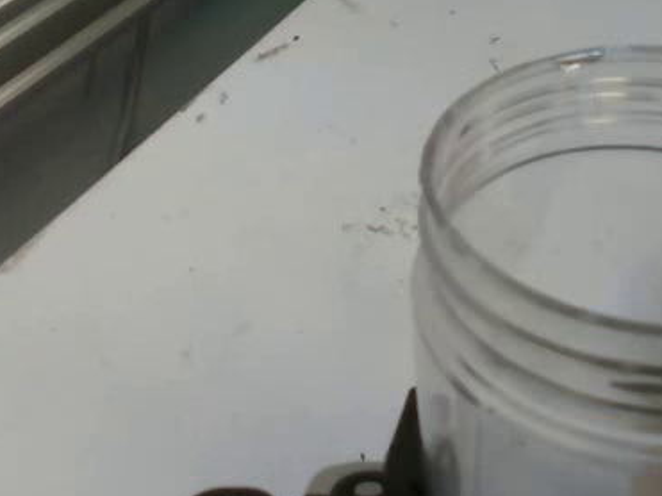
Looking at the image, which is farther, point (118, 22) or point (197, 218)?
point (118, 22)

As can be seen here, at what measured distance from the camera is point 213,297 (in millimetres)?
372

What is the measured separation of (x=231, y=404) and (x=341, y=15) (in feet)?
0.754

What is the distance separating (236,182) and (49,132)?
1.079 ft

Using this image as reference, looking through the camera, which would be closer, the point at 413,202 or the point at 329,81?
the point at 413,202

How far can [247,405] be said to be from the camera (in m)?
0.337

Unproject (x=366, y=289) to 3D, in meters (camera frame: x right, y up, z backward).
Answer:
(0.012, -0.015, -0.373)

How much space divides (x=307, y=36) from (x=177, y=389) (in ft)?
0.677

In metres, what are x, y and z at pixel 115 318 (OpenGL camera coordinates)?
(-0.072, -0.024, -0.366)

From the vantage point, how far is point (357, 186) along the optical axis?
0.413m

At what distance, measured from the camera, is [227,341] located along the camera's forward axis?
0.357 metres

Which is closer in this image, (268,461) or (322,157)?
(268,461)

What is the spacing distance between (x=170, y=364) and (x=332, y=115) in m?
0.144

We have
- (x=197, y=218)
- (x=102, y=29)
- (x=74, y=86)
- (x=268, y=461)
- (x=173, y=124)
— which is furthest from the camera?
(x=74, y=86)

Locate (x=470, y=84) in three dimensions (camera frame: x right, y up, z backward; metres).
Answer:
(0.060, 0.071, -0.462)

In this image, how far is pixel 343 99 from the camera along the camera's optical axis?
1.492 feet

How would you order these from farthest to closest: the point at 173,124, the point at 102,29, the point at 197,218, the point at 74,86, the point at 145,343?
the point at 74,86
the point at 102,29
the point at 173,124
the point at 197,218
the point at 145,343

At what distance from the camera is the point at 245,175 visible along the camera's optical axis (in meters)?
0.419

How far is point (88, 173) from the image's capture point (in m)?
0.764

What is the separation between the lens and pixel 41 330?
1.190ft

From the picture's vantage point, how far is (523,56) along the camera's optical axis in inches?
18.80

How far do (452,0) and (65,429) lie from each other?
28.4cm

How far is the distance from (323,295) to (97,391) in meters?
0.081
